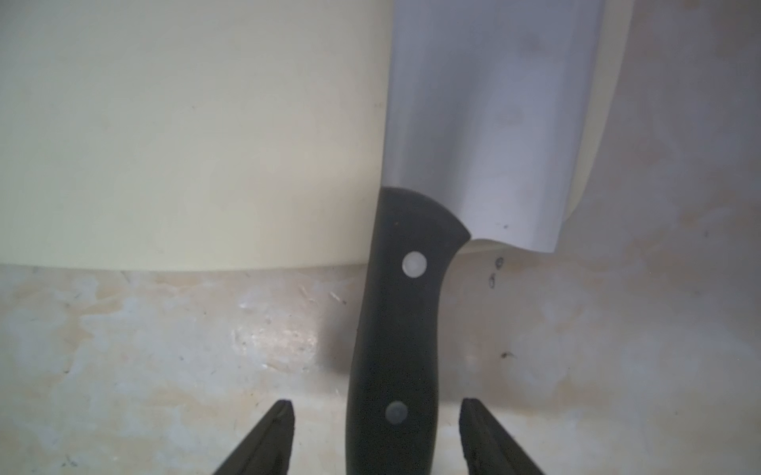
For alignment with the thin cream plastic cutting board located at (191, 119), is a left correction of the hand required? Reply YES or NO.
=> YES
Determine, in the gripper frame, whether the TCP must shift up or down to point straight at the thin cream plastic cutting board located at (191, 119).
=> up
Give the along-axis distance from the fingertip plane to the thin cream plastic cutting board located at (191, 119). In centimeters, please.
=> 4.0cm
